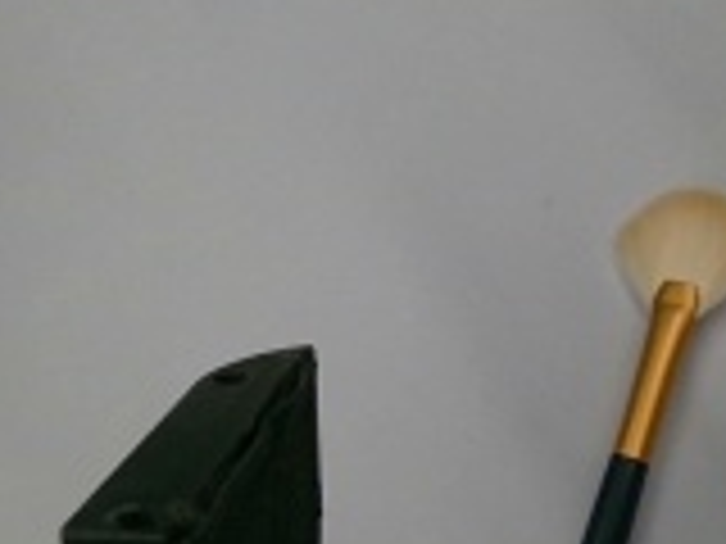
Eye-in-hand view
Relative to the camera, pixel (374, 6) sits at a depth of 22.7 centimeters.
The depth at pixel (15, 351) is 22.0 centimeters.
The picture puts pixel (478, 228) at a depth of 20.1 centimeters.
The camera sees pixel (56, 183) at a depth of 23.3 centimeters.
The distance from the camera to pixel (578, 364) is 18.5 centimeters.
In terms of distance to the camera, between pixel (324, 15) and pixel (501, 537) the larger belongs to pixel (324, 15).
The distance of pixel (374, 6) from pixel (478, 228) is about 6.0 centimeters.
